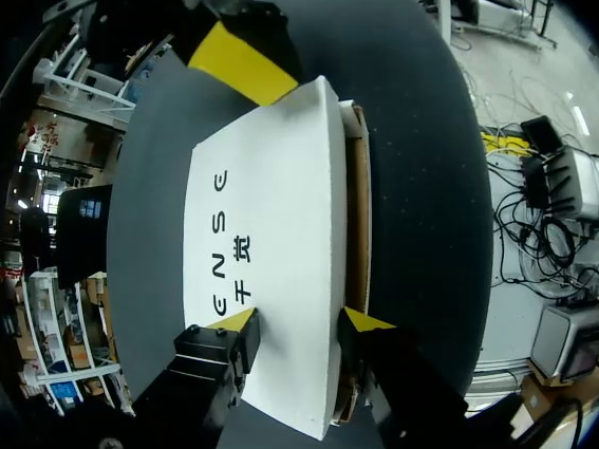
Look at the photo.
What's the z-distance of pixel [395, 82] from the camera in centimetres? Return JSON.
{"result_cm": 14.3}
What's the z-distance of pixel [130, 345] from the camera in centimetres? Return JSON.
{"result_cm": 33.2}
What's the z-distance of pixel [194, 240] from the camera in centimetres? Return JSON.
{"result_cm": 16.8}
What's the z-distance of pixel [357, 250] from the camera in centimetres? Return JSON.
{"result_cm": 13.1}
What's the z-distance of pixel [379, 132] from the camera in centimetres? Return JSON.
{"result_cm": 14.7}
